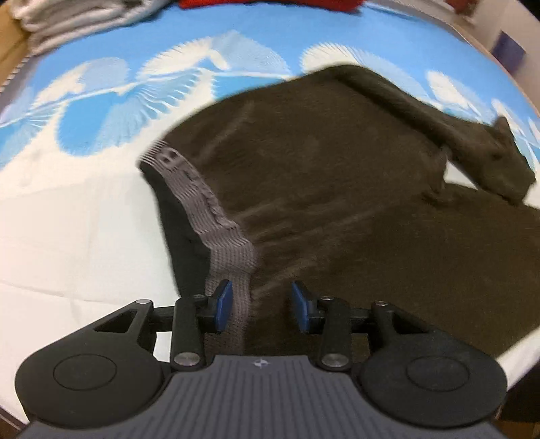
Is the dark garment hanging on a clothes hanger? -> No, it's lying flat.
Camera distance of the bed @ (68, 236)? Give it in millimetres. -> Roughly 253 mm
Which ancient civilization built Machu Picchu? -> The Inca
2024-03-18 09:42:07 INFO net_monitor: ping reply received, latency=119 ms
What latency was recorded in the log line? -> 119 ms
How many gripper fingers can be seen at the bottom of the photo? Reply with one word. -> Two
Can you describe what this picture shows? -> A dark garment with a grey band is spread out on a blue and white patterned sheet, with a black two-fingered gripper in front of it.
